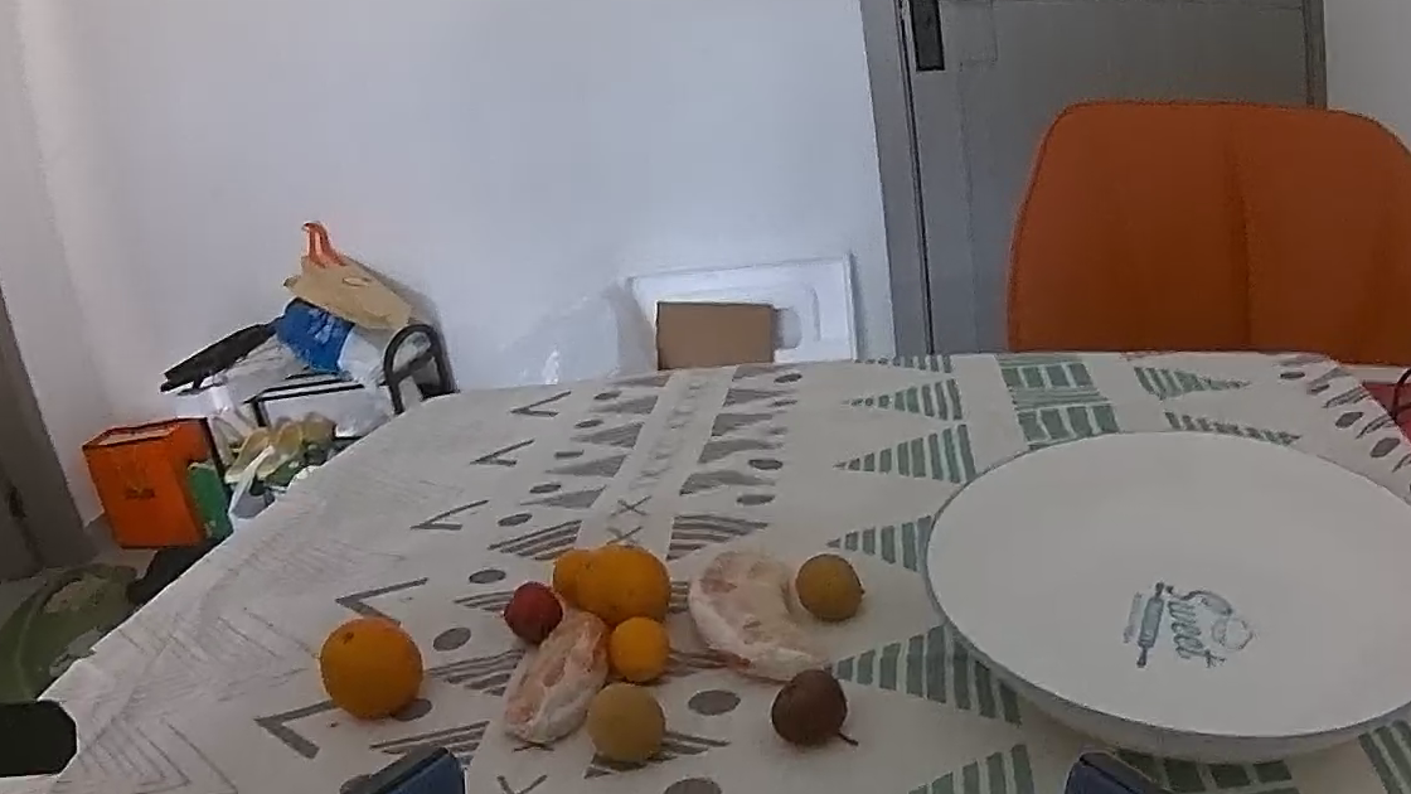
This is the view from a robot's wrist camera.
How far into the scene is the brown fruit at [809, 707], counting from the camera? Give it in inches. 12.2 in.
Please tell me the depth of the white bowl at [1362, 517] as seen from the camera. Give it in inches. 13.1 in.
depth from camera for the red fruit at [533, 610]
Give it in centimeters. 38.6 cm.
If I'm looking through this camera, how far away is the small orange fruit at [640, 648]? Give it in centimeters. 35.5 cm.
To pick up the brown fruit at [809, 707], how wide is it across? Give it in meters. 0.026 m.
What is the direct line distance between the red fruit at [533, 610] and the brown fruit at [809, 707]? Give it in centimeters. 13.7 cm.
